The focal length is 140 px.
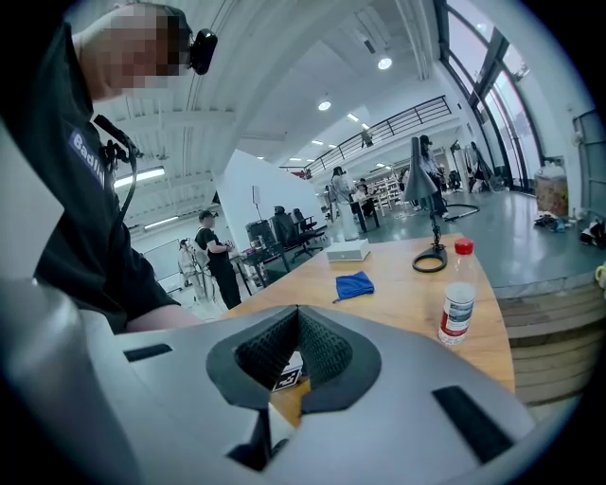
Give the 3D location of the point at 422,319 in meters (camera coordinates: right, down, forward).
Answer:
(0.317, 0.213, 0.274)

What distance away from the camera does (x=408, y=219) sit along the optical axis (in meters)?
2.82

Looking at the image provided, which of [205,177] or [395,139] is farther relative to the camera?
[395,139]

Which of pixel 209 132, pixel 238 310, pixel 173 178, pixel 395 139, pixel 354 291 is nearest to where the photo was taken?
pixel 354 291

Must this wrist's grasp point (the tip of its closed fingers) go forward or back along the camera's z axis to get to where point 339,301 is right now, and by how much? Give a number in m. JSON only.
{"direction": "forward", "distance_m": 0.391}

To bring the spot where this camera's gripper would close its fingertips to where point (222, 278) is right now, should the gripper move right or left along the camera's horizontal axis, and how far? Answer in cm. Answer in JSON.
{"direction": "left", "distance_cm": 108.6}

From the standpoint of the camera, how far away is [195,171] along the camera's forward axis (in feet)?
8.79

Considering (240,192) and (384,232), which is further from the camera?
(240,192)

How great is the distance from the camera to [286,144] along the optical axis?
14.374 ft

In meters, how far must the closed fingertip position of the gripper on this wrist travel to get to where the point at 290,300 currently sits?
0.57

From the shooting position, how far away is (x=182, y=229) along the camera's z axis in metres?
3.79

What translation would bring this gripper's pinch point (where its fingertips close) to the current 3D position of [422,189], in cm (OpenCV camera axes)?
(43.3, -22.2, 28.9)

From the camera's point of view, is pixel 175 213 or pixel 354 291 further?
pixel 175 213

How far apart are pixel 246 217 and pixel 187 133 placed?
87.39 inches

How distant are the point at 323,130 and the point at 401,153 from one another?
3036mm

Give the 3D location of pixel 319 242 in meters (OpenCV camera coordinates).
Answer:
(0.469, 0.097, 3.600)

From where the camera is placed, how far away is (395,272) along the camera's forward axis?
0.53 m

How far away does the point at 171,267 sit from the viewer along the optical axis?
11.362 feet

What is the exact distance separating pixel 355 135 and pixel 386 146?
4.393 ft

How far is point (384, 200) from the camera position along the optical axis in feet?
15.02

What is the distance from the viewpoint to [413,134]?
3.53 metres

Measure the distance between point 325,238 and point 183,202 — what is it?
4424 millimetres

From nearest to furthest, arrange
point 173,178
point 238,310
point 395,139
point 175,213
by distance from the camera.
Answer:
point 238,310
point 173,178
point 175,213
point 395,139

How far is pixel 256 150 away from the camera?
398.6 centimetres

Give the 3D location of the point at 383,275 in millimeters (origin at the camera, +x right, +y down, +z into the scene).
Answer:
(354, 158, 549)

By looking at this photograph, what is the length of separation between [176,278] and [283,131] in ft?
18.73

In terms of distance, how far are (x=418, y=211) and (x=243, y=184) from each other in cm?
461.9
